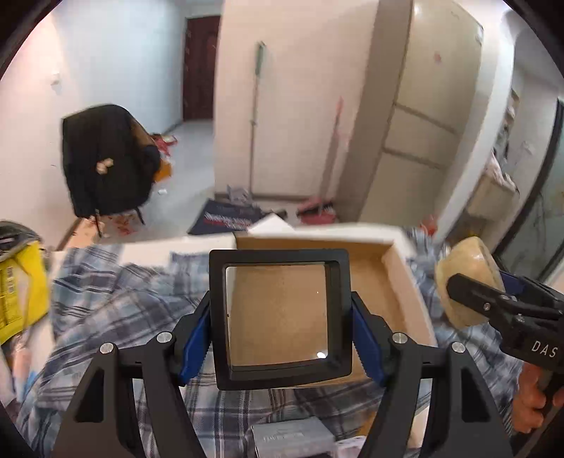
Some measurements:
distance camera to the spot at pixel (281, 144): 136.3 cm
3D distance between the open box seen at (391, 268) and the plaid cloth seen at (116, 310): 39.2 cm
real distance the spot at pixel (281, 144) to the spot at pixel (224, 178): 48.5 cm
